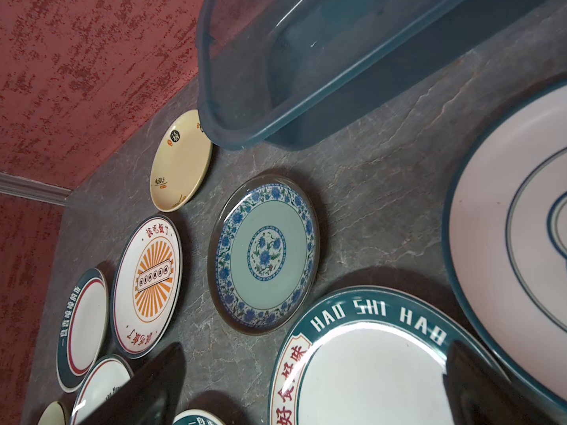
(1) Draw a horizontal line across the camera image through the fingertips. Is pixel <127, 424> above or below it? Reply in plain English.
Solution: In the camera image, pixel <127, 424> is below the fingertips.
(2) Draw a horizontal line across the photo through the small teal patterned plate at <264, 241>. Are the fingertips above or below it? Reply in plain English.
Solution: The fingertips appear below the small teal patterned plate at <264, 241> in the photo.
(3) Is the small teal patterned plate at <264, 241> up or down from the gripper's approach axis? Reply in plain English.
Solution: To aim directly at the small teal patterned plate at <264, 241>, the end effector must shift, in its own frame, down.
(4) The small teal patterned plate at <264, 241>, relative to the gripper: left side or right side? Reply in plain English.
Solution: Left for the small teal patterned plate at <264, 241>.
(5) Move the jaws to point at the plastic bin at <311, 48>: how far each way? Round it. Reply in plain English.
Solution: Needs 1 cm right and 10 cm up to point at the plastic bin at <311, 48>.
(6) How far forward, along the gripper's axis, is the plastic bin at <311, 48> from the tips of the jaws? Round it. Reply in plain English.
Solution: The plastic bin at <311, 48>: 30 cm.
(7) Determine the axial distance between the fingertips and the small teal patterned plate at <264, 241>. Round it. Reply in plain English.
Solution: The small teal patterned plate at <264, 241>: 18 cm.
